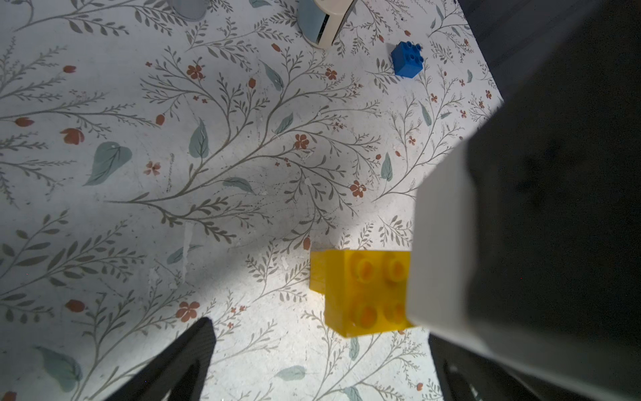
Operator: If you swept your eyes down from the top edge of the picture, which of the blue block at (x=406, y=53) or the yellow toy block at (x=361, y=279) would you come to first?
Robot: The blue block.
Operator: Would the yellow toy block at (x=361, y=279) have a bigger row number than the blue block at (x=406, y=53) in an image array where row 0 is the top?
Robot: Yes.
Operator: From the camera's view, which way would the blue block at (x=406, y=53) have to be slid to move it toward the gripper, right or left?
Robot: Left.
